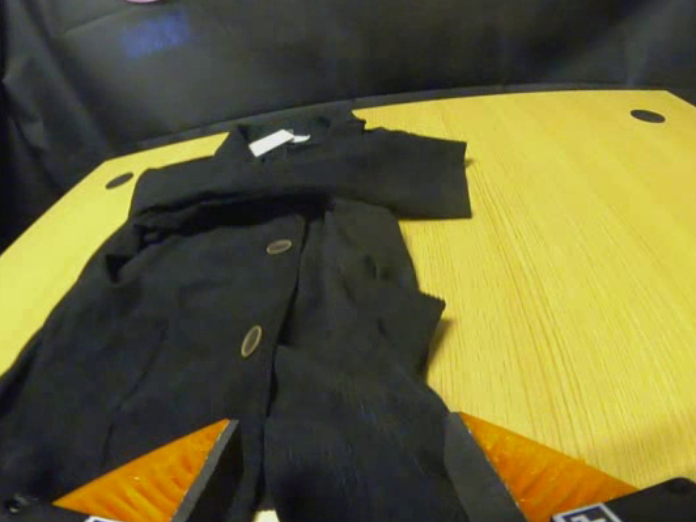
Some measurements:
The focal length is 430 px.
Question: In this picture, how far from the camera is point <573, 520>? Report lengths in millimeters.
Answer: Roughly 67 mm.

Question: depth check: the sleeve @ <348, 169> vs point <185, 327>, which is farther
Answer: The sleeve @ <348, 169> is the more distant one.

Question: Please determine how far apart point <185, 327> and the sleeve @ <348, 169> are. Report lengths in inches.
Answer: I'd say 8.1 in.

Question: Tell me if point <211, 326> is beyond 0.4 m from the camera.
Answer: no

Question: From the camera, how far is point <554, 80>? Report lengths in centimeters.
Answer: 75.7 cm, roughly.

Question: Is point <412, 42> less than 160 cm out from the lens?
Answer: yes

